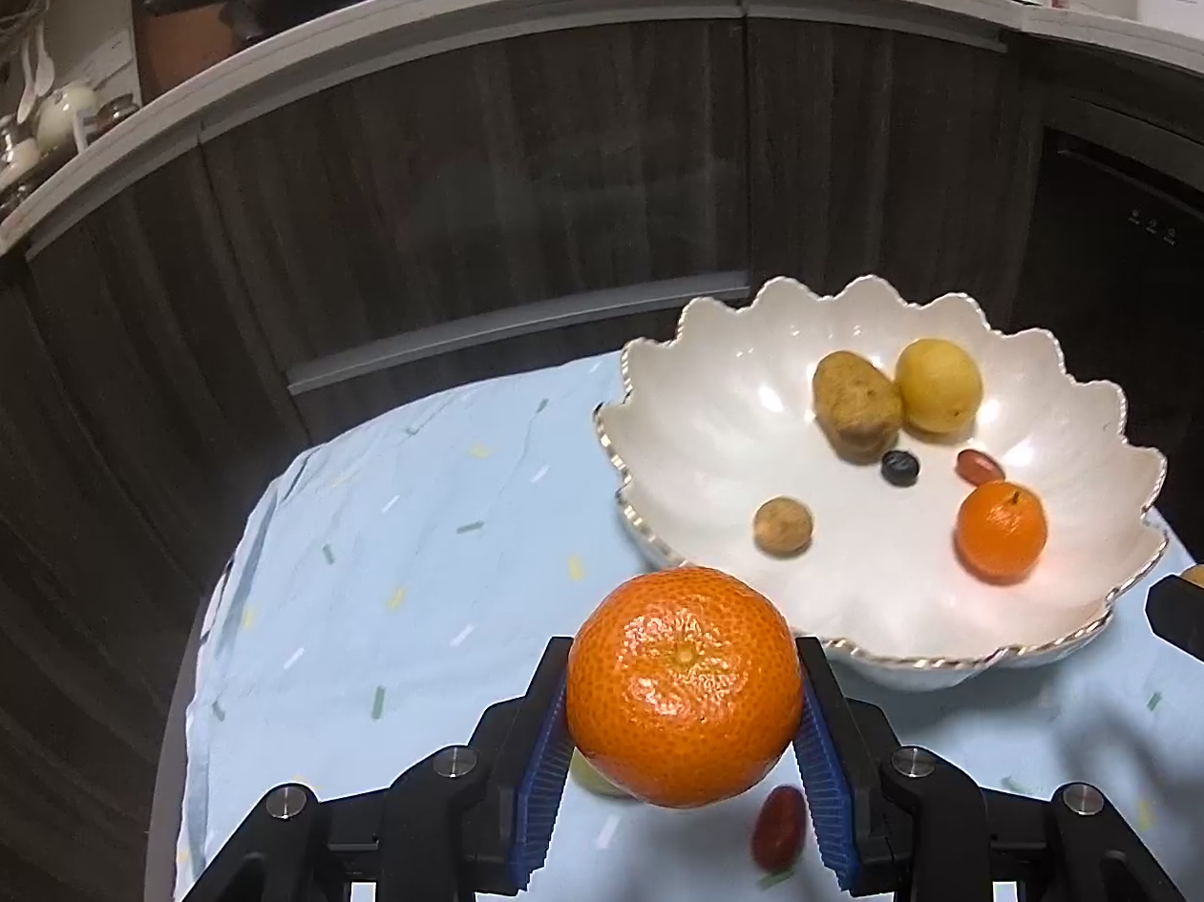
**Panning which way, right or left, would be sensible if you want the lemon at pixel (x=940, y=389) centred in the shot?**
right

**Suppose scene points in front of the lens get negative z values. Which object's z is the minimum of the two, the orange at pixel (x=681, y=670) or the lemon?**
the lemon

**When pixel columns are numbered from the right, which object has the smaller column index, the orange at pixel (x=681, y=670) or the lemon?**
the lemon

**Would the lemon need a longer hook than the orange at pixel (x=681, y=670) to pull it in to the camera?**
yes

